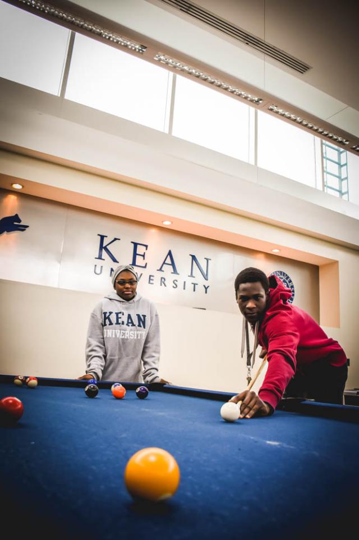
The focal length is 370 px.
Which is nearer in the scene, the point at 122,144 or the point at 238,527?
the point at 238,527

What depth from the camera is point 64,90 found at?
480cm

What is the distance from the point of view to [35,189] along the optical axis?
465cm

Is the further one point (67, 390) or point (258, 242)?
point (258, 242)

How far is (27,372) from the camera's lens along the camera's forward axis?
13.1 feet

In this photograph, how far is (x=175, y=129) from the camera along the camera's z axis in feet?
18.4

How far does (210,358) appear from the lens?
492cm

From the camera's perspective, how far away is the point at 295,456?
94cm

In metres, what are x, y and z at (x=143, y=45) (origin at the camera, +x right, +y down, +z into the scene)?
(-0.32, -1.96, 3.19)

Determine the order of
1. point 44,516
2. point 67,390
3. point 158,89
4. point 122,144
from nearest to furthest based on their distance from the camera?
point 44,516 → point 67,390 → point 122,144 → point 158,89

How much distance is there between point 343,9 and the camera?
9.86ft

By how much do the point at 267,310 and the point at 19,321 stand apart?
301 centimetres

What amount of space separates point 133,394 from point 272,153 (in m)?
5.48

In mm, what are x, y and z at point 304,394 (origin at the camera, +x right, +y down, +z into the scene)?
(831, 827, 2430)

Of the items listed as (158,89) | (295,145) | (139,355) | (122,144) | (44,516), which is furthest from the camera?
(295,145)

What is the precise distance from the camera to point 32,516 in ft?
1.66

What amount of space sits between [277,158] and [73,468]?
6659mm

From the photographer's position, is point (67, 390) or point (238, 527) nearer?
point (238, 527)

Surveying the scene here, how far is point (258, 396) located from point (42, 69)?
495 centimetres

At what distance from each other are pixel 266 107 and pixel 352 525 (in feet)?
12.8

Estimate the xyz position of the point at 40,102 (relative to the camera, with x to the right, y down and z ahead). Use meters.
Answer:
(-1.73, -2.08, 4.54)

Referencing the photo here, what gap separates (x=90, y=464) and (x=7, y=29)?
575cm

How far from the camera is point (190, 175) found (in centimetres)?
523
